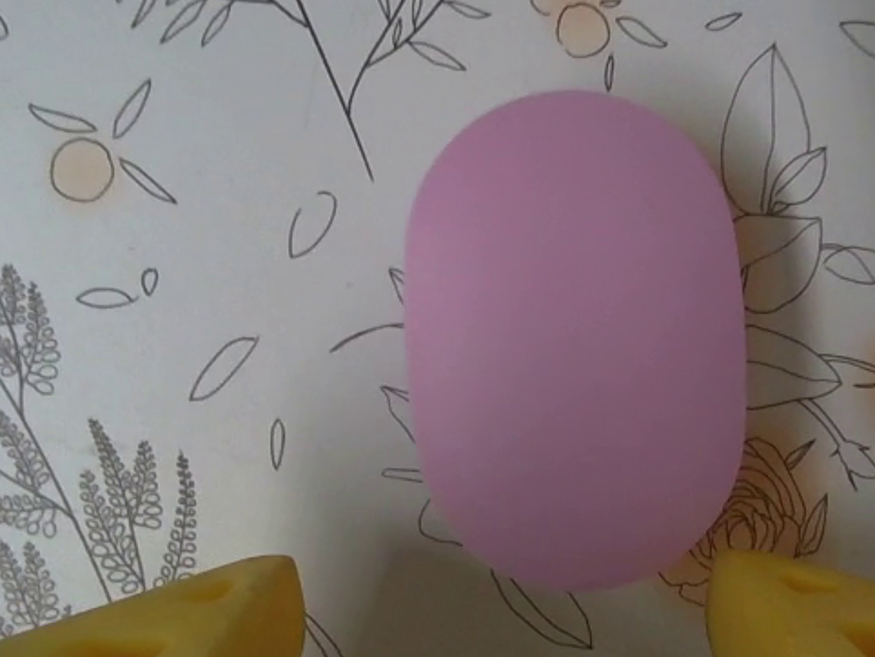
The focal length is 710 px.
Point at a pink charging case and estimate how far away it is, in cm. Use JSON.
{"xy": [574, 336], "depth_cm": 8.2}
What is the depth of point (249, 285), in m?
0.10
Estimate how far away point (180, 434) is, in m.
0.10
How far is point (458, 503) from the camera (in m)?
0.09
